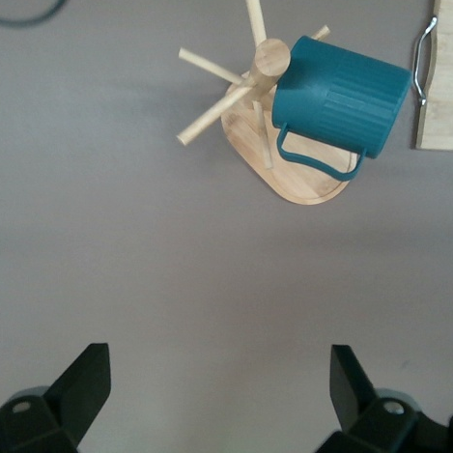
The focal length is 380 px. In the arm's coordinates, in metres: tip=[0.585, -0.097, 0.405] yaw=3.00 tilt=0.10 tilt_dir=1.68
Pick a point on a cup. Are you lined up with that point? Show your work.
Cup: pixel (340, 98)
Spot straight below the gripper: (230, 217)
Gap right in the image ≈ 0.091 m
Gap up in the image ≈ 0.133 m
Image right, in the arm's axes = (cos(yaw), sin(yaw)) = (cos(3.00), sin(3.00)) = (-0.990, 0.141)
Image up, in the arm's axes = (-sin(yaw), cos(yaw)) = (-0.141, -0.990)
Move = gap right · image right + gap up · image up = 0.091 · (-0.990, 0.141) + 0.133 · (-0.141, -0.990) = (-0.109, -0.119) m
Goal = tip + move = (0.585, -0.097) + (-0.109, -0.119) = (0.476, -0.216) m
Distance to move = √((-0.109)² + (-0.119)²) = 0.161 m
Lined up (within 0.02 m)? 0.161 ≥ 0.02, so no
